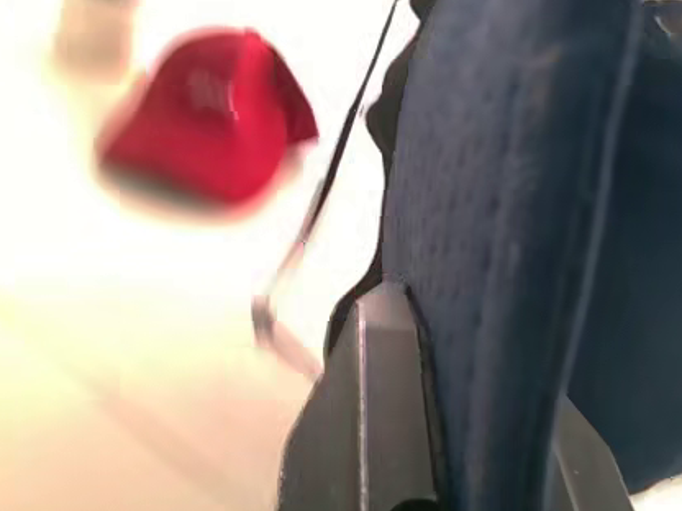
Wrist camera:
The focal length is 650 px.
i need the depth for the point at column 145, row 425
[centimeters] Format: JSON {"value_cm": 34.9}
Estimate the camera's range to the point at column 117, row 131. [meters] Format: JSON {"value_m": 0.613}
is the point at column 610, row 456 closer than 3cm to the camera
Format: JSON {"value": false}
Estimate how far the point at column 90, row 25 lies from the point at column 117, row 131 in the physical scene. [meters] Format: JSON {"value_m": 0.195}
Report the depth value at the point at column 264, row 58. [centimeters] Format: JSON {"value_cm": 64.3}
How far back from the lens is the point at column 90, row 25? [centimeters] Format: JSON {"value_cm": 72.6}
